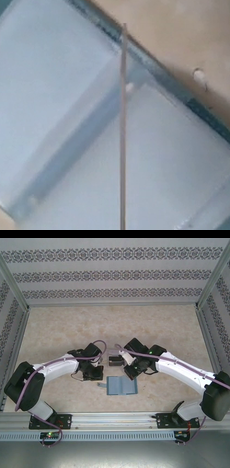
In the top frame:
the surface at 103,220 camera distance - 18 centimeters
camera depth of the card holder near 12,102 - 20 centimeters
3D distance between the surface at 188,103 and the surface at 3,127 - 9 centimeters
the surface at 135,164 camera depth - 18 centimeters
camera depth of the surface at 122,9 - 19 centimeters
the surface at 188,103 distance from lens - 19 centimeters
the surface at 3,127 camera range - 20 centimeters
